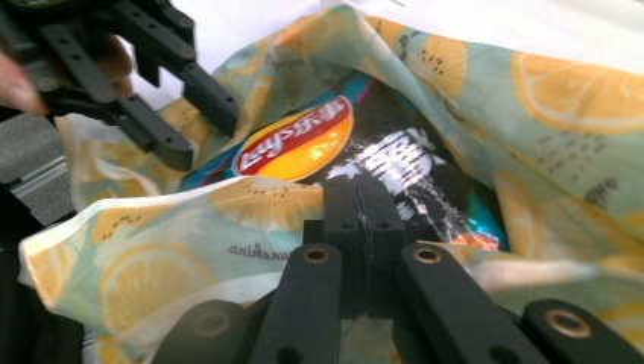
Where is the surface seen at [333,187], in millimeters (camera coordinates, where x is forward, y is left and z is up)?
(97, -4, -2)

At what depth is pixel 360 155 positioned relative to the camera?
13.0cm

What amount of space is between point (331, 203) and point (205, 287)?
4.4 cm

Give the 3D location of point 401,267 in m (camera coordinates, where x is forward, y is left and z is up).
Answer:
(0.068, -0.017, -0.018)

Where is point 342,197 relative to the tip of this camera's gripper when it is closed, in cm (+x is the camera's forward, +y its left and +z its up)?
(-2.1, 0.3, 0.2)

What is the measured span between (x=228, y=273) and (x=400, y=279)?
5.0 centimetres

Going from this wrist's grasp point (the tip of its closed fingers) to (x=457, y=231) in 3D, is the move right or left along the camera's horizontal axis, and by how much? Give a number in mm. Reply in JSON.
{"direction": "right", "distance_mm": 36}

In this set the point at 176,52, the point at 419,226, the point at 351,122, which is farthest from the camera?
the point at 176,52

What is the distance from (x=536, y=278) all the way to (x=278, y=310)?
0.232 feet

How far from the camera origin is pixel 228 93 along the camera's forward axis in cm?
17.5

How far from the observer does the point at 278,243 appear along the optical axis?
3.70 inches

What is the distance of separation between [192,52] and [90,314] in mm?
134

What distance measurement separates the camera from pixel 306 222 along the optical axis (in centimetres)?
8.8

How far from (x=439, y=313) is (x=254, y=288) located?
53mm

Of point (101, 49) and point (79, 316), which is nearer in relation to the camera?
point (79, 316)

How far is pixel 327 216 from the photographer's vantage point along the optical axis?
0.269 ft

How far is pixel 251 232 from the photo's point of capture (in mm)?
95

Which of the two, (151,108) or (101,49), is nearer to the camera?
(151,108)

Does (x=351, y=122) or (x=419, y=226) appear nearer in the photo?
(x=419, y=226)

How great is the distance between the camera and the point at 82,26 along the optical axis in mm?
170

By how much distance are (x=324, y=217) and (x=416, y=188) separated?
0.055 meters

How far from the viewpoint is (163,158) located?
0.525 ft

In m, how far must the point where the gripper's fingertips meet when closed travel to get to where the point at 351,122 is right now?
0.045

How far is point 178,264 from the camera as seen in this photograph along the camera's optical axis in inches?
3.80

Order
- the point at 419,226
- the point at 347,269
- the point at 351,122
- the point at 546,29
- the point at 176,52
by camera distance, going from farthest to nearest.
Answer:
1. the point at 546,29
2. the point at 176,52
3. the point at 351,122
4. the point at 419,226
5. the point at 347,269

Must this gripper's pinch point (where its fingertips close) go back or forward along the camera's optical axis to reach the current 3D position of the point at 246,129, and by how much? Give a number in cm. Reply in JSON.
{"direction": "forward", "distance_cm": 6.9}

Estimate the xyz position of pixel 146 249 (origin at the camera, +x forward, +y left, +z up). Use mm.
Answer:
(99, 53, -21)
